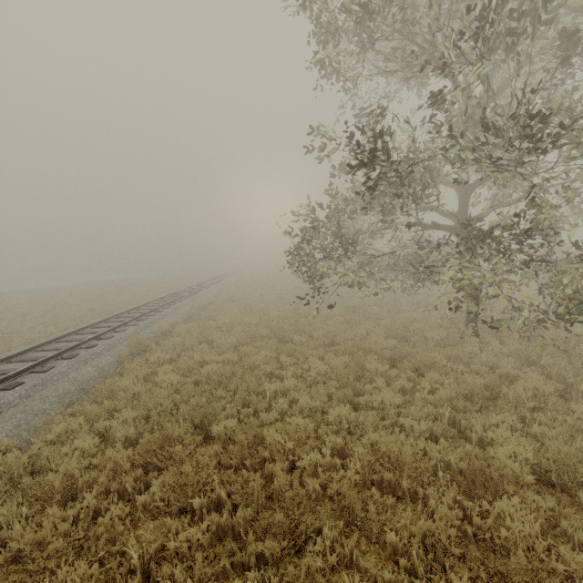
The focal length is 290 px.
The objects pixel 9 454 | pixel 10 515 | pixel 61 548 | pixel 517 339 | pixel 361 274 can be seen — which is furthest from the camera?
pixel 517 339

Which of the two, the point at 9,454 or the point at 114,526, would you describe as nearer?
the point at 114,526

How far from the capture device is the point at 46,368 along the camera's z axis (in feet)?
28.3

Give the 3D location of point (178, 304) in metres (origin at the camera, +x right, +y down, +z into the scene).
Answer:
(-7.48, 0.88, 19.39)

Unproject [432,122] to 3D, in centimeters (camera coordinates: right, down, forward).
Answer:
(270, -324, 558)

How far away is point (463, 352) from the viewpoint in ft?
28.8

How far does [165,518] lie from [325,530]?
2394 mm

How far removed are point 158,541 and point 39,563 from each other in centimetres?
120

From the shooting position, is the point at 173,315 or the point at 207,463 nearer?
the point at 207,463

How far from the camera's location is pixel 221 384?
25.4 ft

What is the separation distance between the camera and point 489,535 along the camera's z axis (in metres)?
3.53

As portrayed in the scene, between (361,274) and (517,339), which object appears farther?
(517,339)

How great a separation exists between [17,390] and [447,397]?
1057 centimetres

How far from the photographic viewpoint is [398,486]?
14.8ft

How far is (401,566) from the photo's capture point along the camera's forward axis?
3385 mm

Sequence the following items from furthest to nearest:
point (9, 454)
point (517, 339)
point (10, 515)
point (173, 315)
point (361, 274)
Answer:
point (173, 315) > point (517, 339) > point (361, 274) > point (9, 454) > point (10, 515)

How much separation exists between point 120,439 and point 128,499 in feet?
4.54

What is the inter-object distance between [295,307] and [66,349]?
451 inches

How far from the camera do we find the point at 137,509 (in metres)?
4.50

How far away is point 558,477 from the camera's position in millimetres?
4438

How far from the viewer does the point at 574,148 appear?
4.30 meters

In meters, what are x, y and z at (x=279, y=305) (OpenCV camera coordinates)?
(-0.79, 0.91, 18.81)
